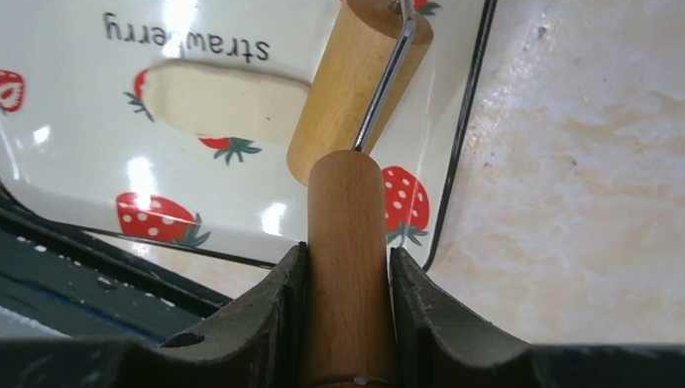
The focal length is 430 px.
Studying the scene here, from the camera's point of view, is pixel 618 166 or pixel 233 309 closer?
pixel 233 309

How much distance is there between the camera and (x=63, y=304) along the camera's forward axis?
43.8 centimetres

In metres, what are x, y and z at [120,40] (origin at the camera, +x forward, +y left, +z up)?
(0.277, 0.140, 0.097)

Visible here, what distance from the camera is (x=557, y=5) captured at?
21.5 cm

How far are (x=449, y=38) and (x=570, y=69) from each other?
0.228 feet

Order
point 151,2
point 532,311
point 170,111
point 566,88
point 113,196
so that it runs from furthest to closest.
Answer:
point 113,196, point 532,311, point 170,111, point 151,2, point 566,88

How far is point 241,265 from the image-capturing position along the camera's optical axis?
36.2 cm

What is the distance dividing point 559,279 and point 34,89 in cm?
40.0

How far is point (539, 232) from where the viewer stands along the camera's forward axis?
0.287 metres

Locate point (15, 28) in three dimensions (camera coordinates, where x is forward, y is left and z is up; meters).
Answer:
(0.291, 0.215, 0.109)

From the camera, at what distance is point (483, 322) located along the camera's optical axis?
84 millimetres

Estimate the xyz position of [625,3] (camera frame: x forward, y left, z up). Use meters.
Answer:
(0.208, -0.143, 0.096)

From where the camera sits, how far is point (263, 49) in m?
0.259

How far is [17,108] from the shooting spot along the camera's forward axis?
32.6 cm

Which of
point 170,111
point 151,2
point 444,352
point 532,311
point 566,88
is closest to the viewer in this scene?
point 444,352

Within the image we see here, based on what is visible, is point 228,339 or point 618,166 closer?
point 228,339

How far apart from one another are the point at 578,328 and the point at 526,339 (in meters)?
0.040

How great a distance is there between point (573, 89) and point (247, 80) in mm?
193

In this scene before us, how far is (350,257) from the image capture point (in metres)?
0.123

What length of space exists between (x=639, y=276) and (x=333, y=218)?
26.6 centimetres

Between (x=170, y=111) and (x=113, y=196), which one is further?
(x=113, y=196)

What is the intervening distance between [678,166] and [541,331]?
160 mm

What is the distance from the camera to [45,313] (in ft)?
1.478
